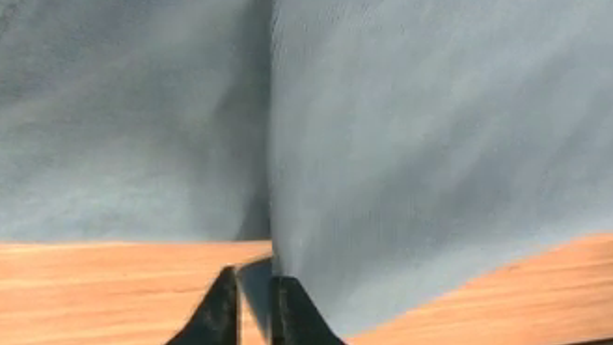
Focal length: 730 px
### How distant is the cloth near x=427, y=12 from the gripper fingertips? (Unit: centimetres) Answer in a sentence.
The distance from the fingertips to the cloth is 6.2 cm.

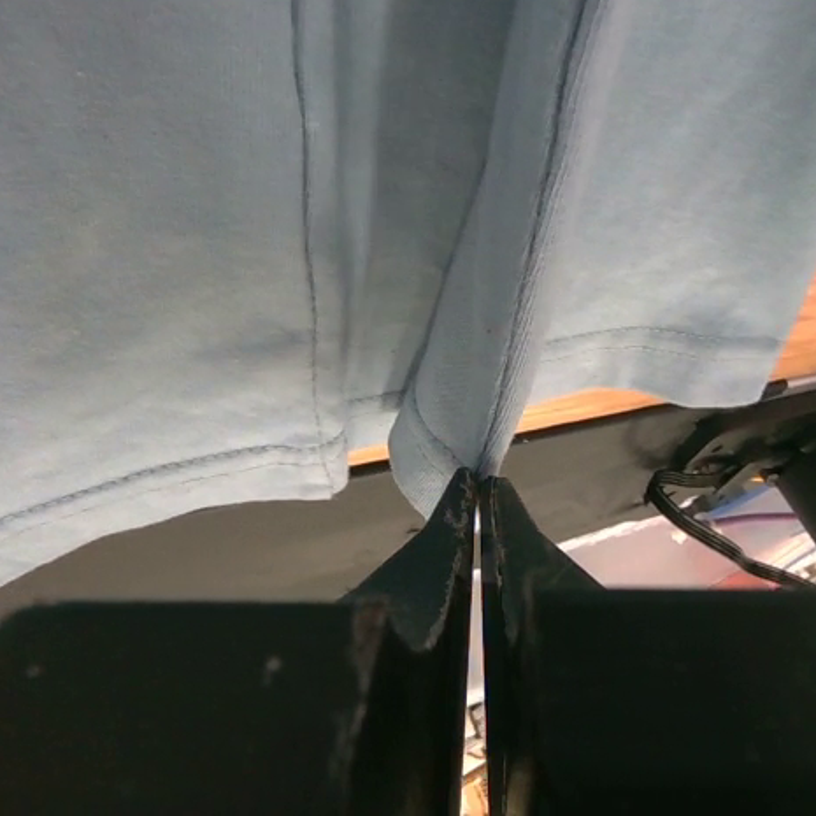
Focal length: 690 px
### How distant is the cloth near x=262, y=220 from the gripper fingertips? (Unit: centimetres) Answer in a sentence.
The distance from the fingertips to the cloth is 7.0 cm.

